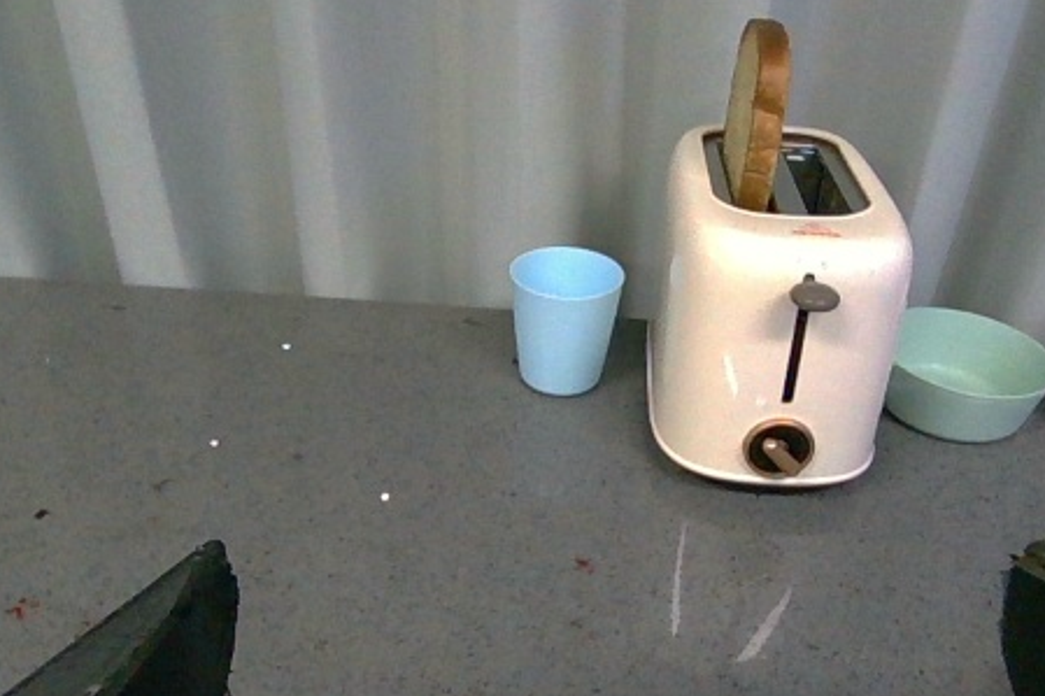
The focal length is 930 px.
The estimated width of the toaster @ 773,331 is 5 in.
